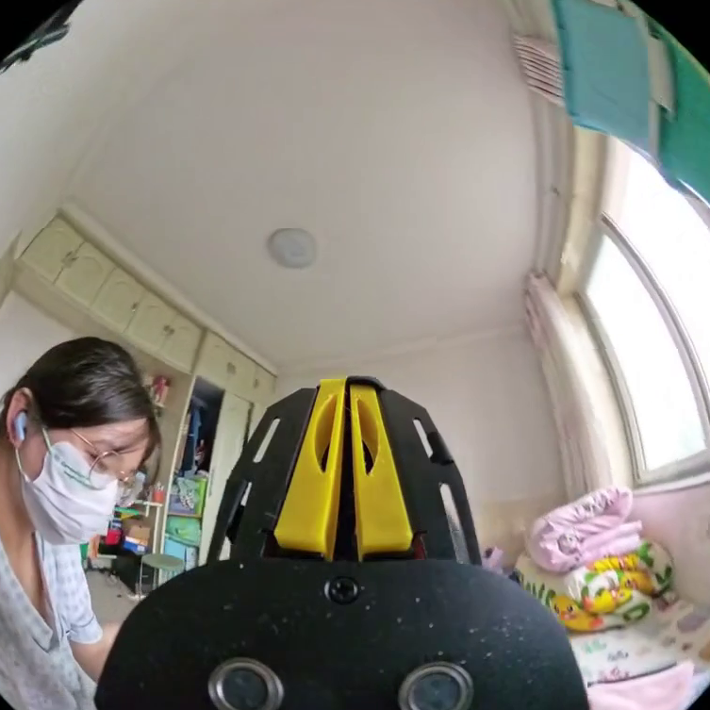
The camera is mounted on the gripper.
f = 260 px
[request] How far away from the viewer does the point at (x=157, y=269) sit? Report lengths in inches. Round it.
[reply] approximately 84 inches
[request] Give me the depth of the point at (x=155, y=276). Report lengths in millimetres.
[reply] approximately 2166 millimetres
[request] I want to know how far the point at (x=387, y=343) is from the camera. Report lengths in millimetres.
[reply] approximately 3431 millimetres
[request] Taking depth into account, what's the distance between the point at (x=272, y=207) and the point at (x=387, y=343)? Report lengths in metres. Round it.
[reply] approximately 2.16 metres
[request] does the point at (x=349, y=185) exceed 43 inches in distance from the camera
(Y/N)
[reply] Y
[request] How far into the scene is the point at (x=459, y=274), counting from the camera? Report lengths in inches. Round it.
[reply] approximately 94 inches
